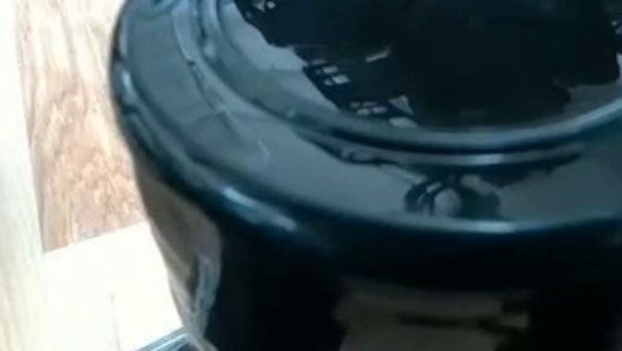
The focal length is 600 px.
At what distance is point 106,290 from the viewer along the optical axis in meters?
0.150

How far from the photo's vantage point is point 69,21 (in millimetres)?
242

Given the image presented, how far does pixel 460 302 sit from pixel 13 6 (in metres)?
0.261

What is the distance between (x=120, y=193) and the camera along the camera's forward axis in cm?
17.4

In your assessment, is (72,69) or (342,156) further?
(72,69)

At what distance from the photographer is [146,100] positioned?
5.0 centimetres

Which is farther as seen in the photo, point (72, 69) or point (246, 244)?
point (72, 69)

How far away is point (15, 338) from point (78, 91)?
3.82 inches

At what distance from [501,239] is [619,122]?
1.5cm

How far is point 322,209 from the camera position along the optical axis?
42 millimetres

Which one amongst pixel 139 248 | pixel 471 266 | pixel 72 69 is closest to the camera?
pixel 471 266

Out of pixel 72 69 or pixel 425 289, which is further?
pixel 72 69

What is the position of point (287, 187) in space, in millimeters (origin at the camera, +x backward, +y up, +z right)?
(-43, -1, -2)

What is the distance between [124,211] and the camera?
0.169 meters

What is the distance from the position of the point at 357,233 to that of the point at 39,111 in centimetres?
18.9

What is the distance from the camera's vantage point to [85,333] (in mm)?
141

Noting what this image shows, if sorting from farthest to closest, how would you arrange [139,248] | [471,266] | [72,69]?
[72,69] > [139,248] > [471,266]

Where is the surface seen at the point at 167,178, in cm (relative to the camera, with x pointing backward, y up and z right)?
(-4.7, 0.0, -1.1)

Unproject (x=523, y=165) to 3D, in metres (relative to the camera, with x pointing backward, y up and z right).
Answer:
(-0.044, 0.001, 0.015)

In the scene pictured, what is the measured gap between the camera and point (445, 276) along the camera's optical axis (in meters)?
0.040

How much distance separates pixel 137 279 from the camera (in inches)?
5.98

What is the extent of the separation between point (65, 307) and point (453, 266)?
5.15 inches
